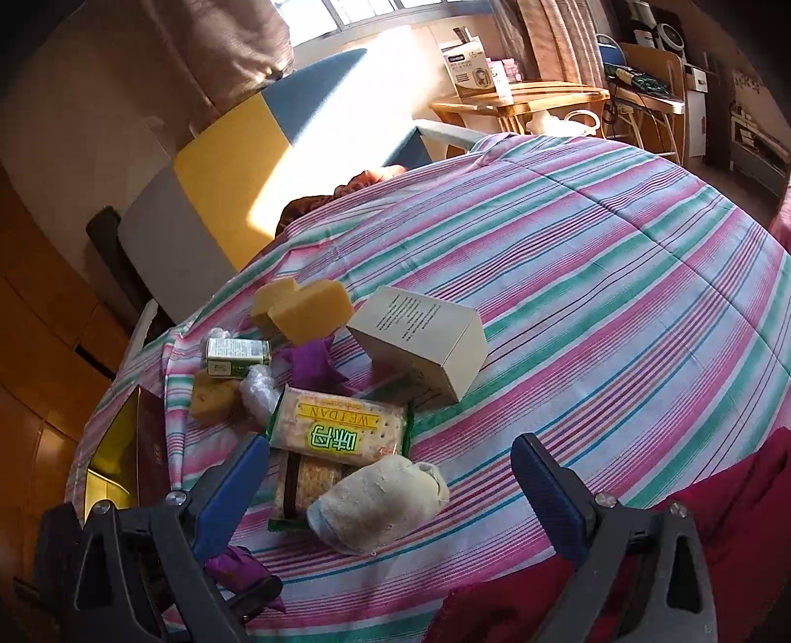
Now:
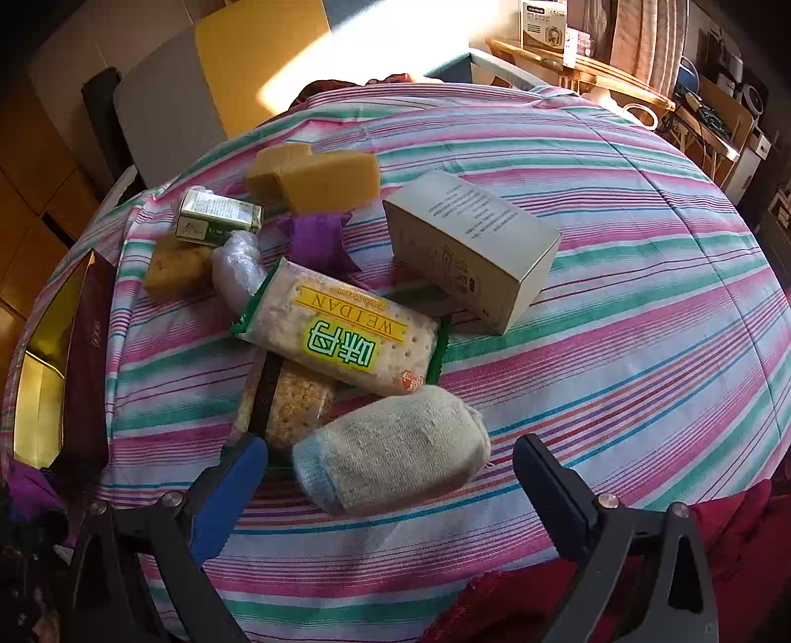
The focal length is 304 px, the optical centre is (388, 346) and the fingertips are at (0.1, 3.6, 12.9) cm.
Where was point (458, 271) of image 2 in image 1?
[410, 365]
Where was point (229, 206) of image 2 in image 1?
[243, 346]
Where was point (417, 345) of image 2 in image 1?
[389, 428]
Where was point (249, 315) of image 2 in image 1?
[270, 429]
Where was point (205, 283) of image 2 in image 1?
[239, 407]
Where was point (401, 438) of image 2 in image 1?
[365, 490]
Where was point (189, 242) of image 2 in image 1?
[220, 378]
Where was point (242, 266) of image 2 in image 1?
[262, 393]
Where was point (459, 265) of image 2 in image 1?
[408, 362]
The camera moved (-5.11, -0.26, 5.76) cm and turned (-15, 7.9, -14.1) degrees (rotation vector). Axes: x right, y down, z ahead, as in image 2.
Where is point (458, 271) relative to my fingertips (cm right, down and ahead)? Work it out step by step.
In image 1: (410, 365)
Lens distortion: small
With the camera's turn undone = (410, 365) rotated by (15, -7.9, 14.1) degrees = (373, 285)
Parallax in x = 373 − 458 = -85 px
Pixels from centre = 373 − 388 = -15 px
Depth = (focal length × move right − pixels from centre × move ahead) ÷ parallax = (304 × (-5.11) − (-15) × 5.76) ÷ (-85) = (-1553.44 − (-86.4)) ÷ (-85) = -1467.04 ÷ (-85) = 17.3 cm
Right of the camera ≈ 4.1 cm
Down from the camera ≈ -4.4 cm
Offset = (right, down, depth) − fingertips = (4.1, -4.4, 17.3) − (0.1, 3.6, 12.9) = (4.0, -8.0, 4.4) cm
Between the fingers? no
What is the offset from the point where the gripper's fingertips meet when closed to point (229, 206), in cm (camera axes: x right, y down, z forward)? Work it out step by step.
In image 1: (243, 346)
Lens distortion: too large to triangulate
Estimated depth ≈ 20.3 cm
Right of the camera ≈ -12.9 cm
Down from the camera ≈ -11.4 cm
Offset = (right, down, depth) − fingertips = (-12.9, -11.4, 20.3) − (0.1, 3.6, 12.9) = (-13.0, -15.0, 7.4) cm
Between the fingers? no
